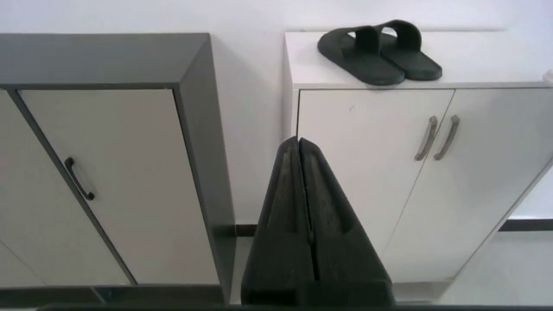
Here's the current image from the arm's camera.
[request] Could you tell me how far apart the spot at pixel [354, 15] and the spot at pixel [295, 22] really are?
[reply] about 4.9 inches
[request] Find a dark baseboard. Give the pixel, then the depth in inches.
[reply] [527, 224], 41.9 inches
[request] Locate a white cabinet with one point.
[reply] [363, 181]
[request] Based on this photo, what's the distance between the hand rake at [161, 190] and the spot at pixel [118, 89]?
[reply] I can't see the hand rake here.
[request] closer to camera: the spot at pixel [221, 235] or the spot at pixel [505, 48]?
[reply] the spot at pixel [505, 48]
